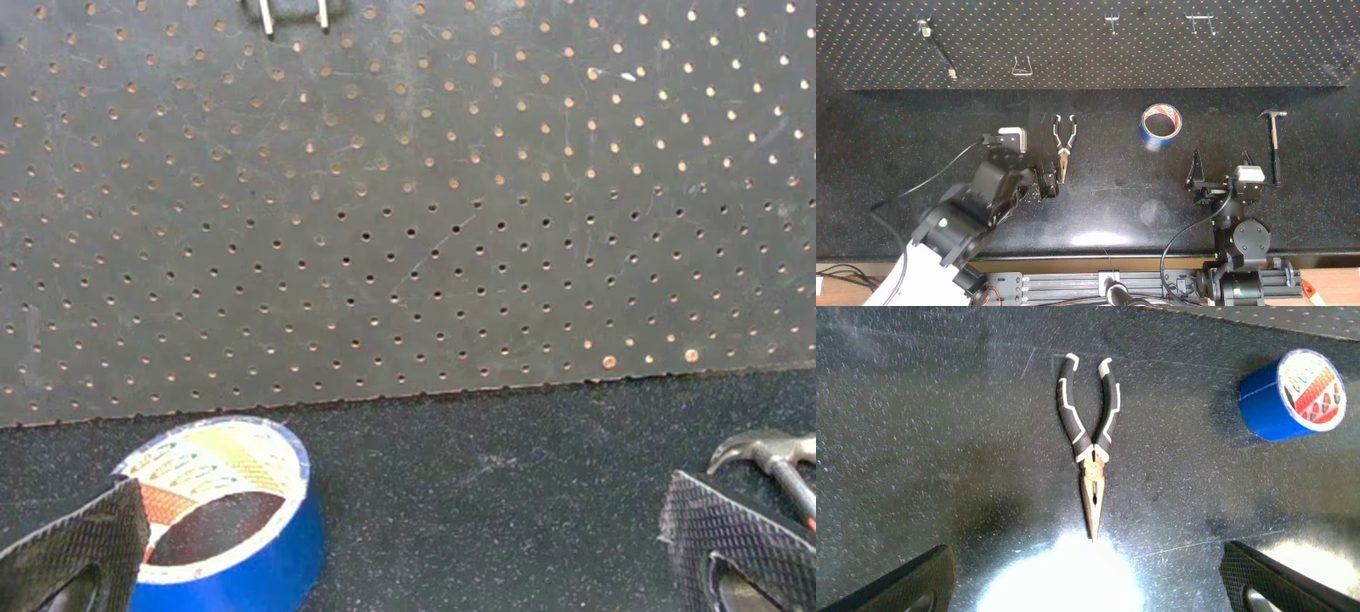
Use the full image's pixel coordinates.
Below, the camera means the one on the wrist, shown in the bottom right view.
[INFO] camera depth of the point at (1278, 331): 35.3 centimetres
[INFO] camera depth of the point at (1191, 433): 29.1 centimetres
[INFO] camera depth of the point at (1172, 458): 27.9 centimetres
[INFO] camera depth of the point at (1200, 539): 27.3 centimetres
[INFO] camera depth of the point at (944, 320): 23.2 centimetres
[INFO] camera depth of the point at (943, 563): 9.4 centimetres
